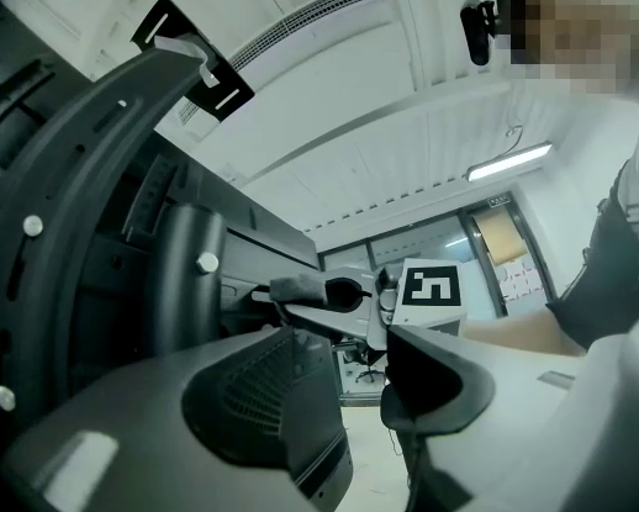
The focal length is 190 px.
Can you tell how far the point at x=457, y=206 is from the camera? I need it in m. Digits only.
2.5
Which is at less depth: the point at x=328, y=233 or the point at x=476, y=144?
point at x=476, y=144
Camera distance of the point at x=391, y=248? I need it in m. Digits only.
3.1
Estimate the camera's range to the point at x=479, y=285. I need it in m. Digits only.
2.2
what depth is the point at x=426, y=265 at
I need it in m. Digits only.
0.2
